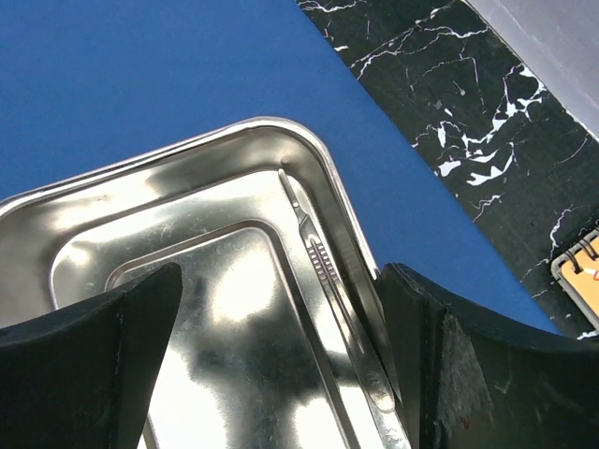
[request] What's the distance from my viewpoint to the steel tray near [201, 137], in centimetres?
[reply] 16.0 cm
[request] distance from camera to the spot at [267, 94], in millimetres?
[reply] 214 mm
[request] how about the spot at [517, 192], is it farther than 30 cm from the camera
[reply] nope
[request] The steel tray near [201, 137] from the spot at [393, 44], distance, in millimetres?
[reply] 146 mm
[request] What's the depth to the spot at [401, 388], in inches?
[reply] 4.8 in
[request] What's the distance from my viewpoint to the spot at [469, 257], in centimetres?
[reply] 19.9 cm
